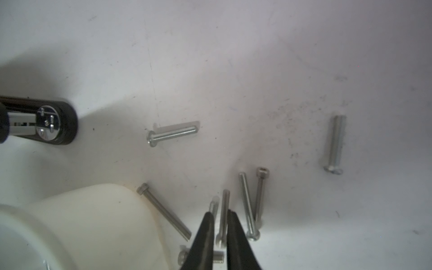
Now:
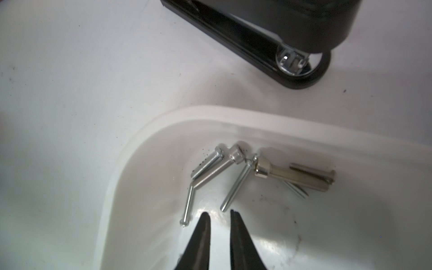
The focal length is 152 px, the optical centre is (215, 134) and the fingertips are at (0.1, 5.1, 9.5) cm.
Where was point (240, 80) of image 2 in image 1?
[40, 152]
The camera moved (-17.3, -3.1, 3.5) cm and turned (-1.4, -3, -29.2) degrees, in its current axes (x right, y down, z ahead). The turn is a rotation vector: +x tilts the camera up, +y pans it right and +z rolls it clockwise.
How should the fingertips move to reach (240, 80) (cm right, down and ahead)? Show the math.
Match in image 1: (40, 152)
Lens distortion: small
Without the rotation = (40, 152) rotated by (1.4, 3, 29.2) degrees = (70, 66)
Disparity in x = 70 - 240 = -170 px
Pixels from centre = 70 - 215 = -145 px
Depth = (focal length * move right - pixels from centre * move ahead) / disparity = (152 * (-17.3) - (-145) * 3.5) / (-170) = (-2629.6 - (-507.5)) / (-170) = -2122.1 / (-170) = 12.5 cm
Right of the camera: about 2.0 cm
Down from the camera: about -4.2 cm
Offset = (right, down, depth) - fingertips = (2.0, -4.2, 12.5) - (0.1, 5.1, 9.5) = (1.9, -9.3, 3.0) cm
Between the fingers? no
